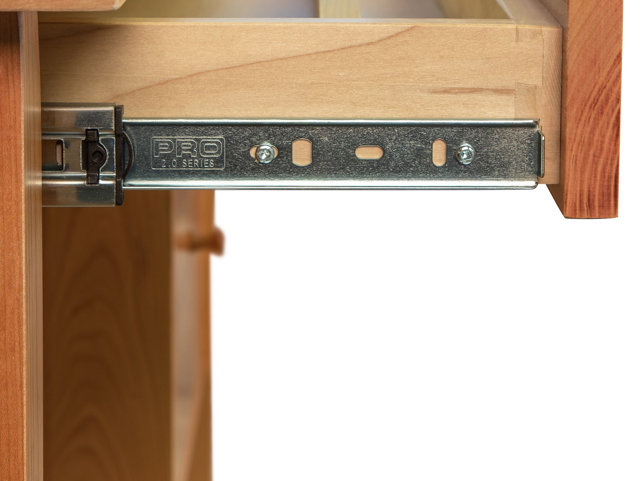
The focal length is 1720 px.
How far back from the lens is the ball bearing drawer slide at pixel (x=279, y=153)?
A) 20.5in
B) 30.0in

B

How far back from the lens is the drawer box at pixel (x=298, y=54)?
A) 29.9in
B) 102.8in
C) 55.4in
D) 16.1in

A

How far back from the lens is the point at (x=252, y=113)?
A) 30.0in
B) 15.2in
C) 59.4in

A

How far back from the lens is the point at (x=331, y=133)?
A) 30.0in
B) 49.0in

A

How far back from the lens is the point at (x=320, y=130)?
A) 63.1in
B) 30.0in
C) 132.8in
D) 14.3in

B

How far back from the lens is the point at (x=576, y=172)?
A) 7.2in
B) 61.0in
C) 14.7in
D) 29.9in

D

